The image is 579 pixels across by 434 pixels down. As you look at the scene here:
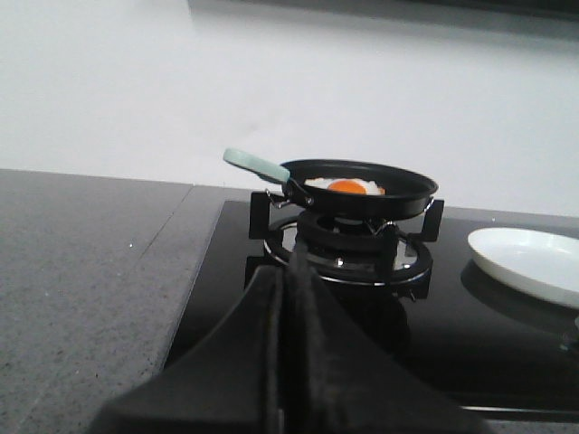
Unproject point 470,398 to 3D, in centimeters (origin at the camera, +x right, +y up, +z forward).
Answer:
(10.7, -12.0, 26.6)

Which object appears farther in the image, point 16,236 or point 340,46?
point 340,46

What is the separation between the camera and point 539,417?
0.26m

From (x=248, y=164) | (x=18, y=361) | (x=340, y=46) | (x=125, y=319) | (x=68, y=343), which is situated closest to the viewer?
(x=18, y=361)

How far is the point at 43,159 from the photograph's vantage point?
70.9 centimetres

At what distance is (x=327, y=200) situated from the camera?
391mm

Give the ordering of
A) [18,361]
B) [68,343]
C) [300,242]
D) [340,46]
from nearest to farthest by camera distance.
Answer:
1. [18,361]
2. [68,343]
3. [300,242]
4. [340,46]

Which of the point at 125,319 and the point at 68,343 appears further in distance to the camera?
the point at 125,319

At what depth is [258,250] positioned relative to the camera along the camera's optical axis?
0.46m

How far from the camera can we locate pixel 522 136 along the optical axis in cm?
73.6

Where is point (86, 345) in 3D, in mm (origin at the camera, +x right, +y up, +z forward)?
(-130, -95, 286)

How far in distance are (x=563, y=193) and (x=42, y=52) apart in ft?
2.84

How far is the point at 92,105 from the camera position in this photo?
69.1 centimetres

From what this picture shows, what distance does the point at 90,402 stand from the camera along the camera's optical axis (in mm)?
238

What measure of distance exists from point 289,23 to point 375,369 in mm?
674

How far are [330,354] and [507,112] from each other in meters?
0.76

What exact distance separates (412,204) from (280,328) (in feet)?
1.05

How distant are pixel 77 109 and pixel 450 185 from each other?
2.017ft

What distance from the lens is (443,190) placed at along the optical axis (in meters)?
0.75

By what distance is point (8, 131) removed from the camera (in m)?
0.69

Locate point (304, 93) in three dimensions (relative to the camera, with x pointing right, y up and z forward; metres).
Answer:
(0.022, 0.164, 0.702)

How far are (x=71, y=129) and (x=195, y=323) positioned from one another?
0.51 meters
